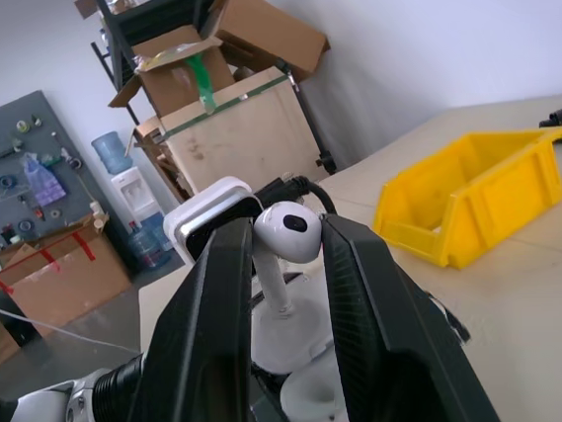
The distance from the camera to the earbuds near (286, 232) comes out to 3.9 in.
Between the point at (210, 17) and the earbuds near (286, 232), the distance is 47.3 in.
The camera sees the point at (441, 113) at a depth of 36.2 in.
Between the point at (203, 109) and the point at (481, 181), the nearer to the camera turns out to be the point at (481, 181).
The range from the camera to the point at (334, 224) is 3.6 in.
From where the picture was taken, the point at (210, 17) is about 44.5 in away.
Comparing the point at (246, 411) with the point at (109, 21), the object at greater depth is the point at (109, 21).
